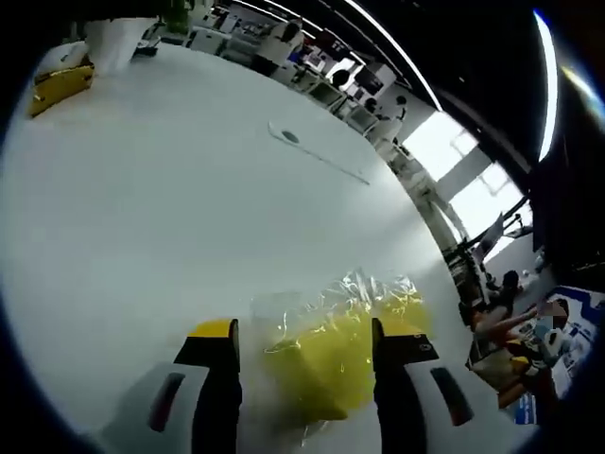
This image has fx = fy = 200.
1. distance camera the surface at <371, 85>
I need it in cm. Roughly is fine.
The surface at <371, 85> is at a depth of 271 cm.
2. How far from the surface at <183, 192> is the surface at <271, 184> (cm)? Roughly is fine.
The surface at <271, 184> and the surface at <183, 192> are 11 cm apart.
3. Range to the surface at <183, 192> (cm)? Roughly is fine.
The distance between the lens and the surface at <183, 192> is 16 cm.
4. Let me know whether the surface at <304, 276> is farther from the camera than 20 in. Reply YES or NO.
NO
